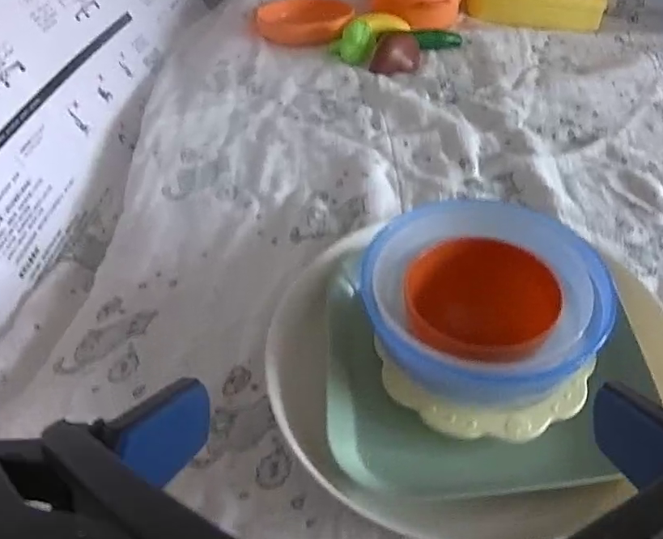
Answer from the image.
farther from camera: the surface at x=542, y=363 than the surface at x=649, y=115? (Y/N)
N.
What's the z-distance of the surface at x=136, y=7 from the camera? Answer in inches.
21.9 inches.
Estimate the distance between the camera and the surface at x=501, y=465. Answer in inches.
8.8 inches.
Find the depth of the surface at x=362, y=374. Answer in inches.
10.3 inches.
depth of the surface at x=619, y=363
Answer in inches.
9.7 inches.
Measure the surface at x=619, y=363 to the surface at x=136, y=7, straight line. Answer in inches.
21.7 inches.
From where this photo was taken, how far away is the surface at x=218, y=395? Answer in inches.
10.7 inches.
